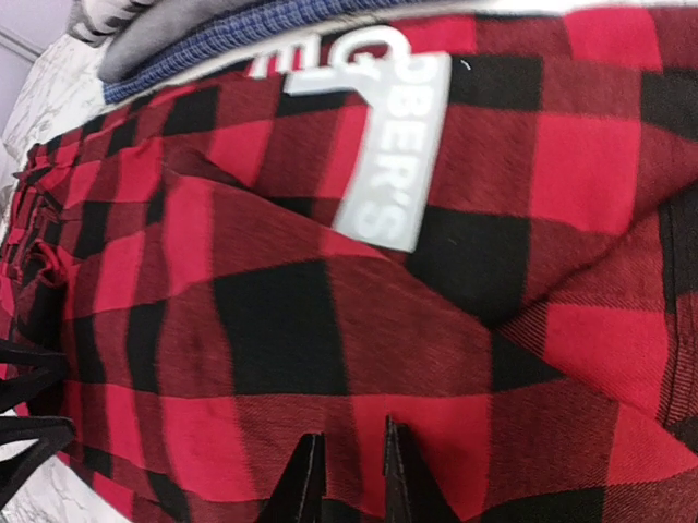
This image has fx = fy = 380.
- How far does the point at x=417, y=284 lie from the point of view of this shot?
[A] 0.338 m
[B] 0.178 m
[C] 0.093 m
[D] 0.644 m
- [C]
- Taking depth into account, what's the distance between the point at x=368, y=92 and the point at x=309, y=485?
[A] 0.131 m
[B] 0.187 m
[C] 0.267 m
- [A]
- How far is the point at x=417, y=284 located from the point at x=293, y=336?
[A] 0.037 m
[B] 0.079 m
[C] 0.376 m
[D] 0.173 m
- [A]
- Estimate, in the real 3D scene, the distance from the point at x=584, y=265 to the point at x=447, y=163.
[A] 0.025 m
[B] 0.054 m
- [B]
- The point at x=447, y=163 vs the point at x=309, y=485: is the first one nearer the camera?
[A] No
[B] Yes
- [A]
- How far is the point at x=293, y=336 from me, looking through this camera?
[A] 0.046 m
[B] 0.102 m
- [B]
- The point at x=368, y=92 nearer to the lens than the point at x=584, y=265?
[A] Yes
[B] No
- [B]
